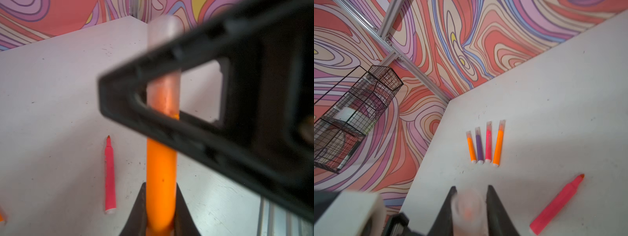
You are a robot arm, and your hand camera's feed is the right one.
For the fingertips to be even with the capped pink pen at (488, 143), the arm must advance 25.2 cm.
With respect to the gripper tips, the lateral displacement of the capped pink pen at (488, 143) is 5.9 cm right.
